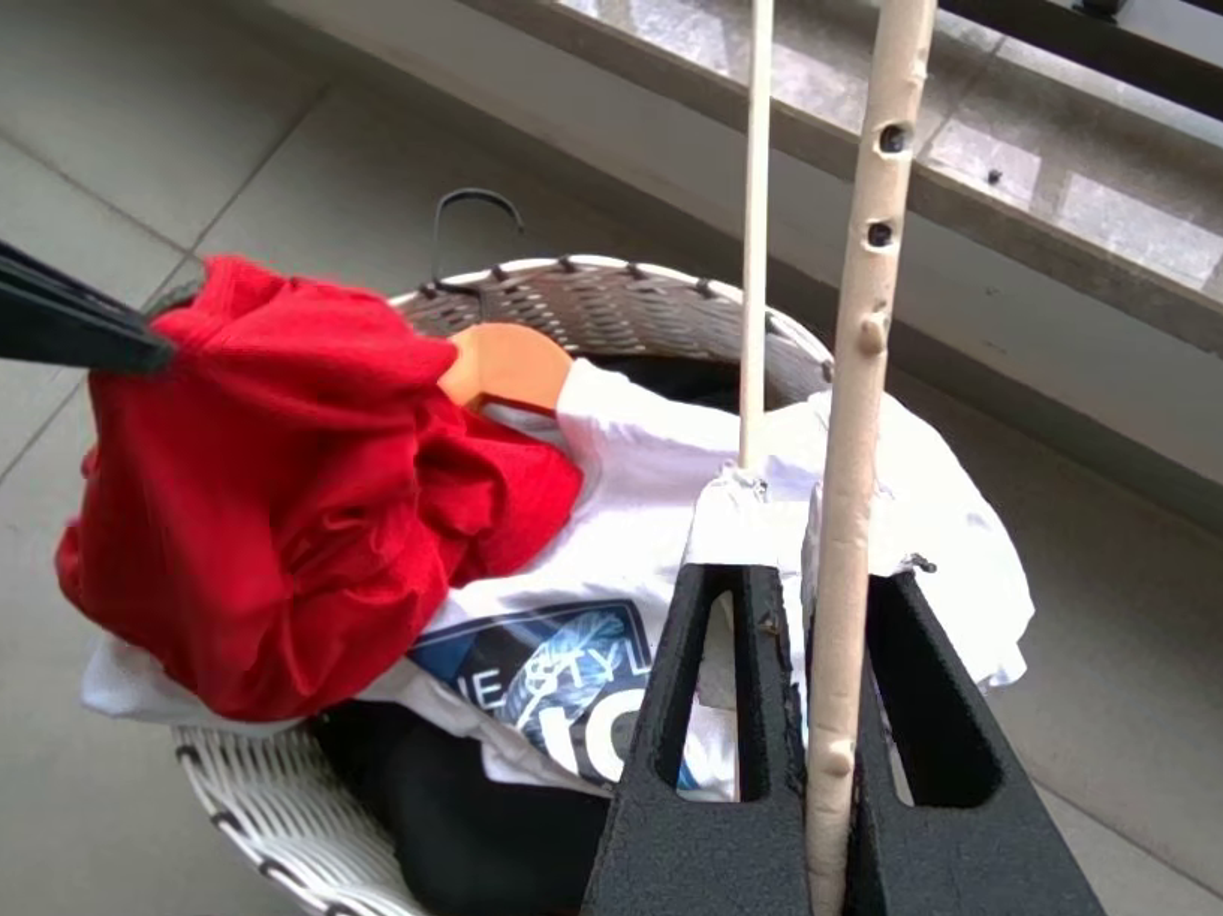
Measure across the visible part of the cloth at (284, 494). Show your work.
Actual size ≈ 19.4 cm
Edge pixels: (138, 645), (435, 340)
Apparent size = √((435 - 138)² + (645 - 340)²) = 426 px
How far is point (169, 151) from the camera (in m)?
1.026
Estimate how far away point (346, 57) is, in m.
0.964
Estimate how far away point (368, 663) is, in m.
0.431
